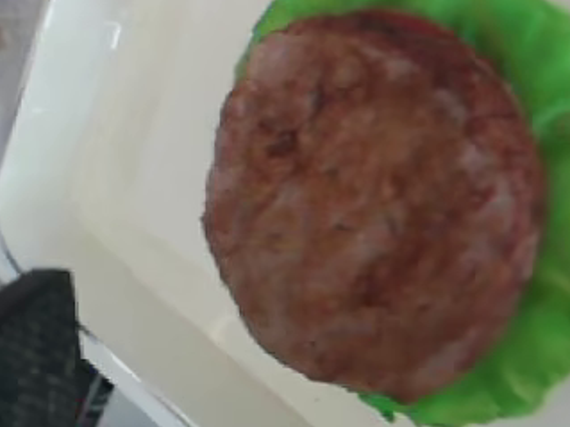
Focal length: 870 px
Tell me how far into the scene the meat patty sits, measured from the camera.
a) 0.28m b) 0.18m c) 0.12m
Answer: b) 0.18m
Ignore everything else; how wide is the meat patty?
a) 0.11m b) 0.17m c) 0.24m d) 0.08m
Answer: d) 0.08m
